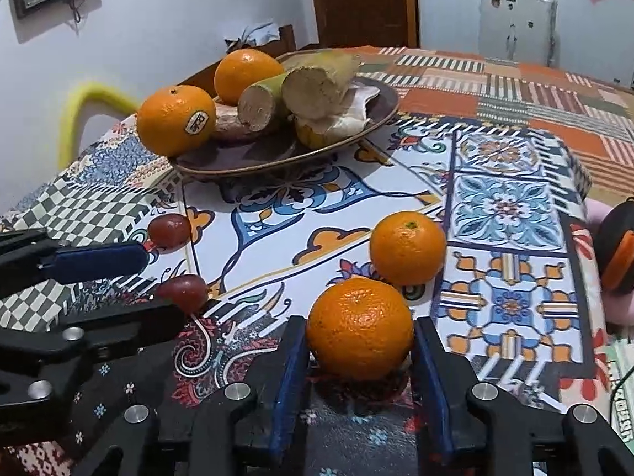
Input: Which is physically smaller: the large orange at (175, 121), or the dark red fruit at (169, 231)?
Options: the large orange | the dark red fruit
Output: the dark red fruit
Input: Getting the small orange at (359, 328) to the dark red fruit at (169, 231) means moving it which way on screen, right or left?
Options: left | right
Output: left
Input: Is the small orange at (359, 328) down or up from the dark red fruit at (169, 231), going by the image?
Options: up | down
Output: down
Input: With the gripper camera fixed, should the large orange at (175, 121) be shifted right or left to centre it horizontally?
Options: left | right
Output: right
